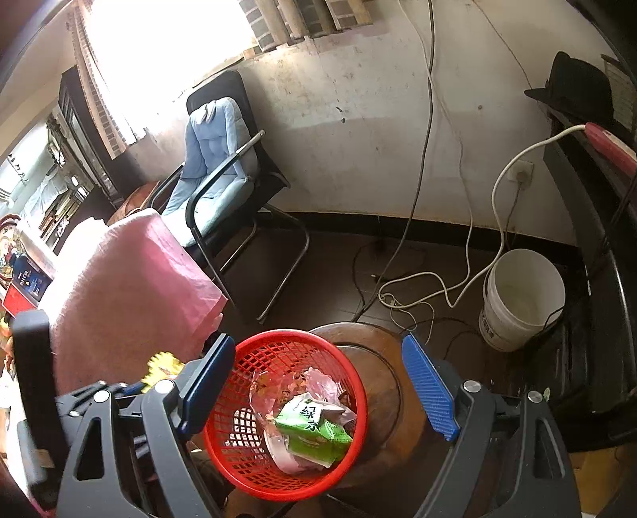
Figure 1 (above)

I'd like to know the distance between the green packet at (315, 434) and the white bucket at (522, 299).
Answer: 78.3 cm
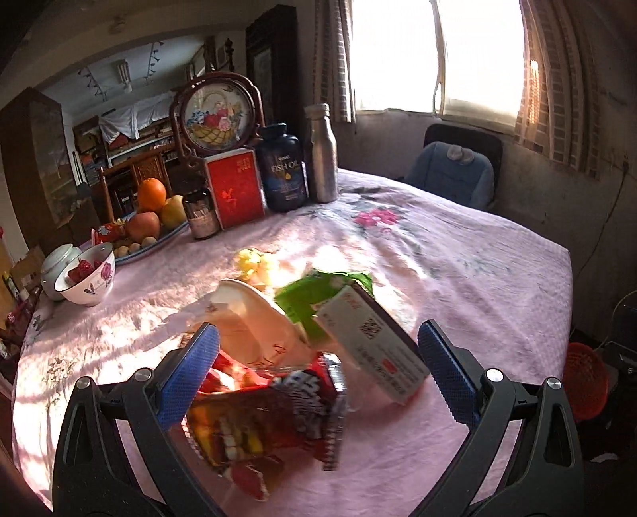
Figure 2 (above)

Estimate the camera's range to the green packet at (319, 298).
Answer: 19.7 cm
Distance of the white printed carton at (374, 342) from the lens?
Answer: 17.4 cm
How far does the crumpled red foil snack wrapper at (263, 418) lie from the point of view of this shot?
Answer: 11.4 cm
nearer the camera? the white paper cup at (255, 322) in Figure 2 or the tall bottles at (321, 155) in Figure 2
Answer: the white paper cup
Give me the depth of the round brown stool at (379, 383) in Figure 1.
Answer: 37.7 cm
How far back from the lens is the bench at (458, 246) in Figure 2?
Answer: 34.3 cm
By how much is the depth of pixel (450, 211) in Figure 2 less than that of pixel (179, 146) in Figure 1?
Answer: 68.6 cm
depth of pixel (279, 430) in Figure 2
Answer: 11.5 cm
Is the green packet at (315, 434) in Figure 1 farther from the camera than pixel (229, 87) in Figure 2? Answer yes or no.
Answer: no
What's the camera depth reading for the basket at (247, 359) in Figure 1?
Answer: 30.9 cm
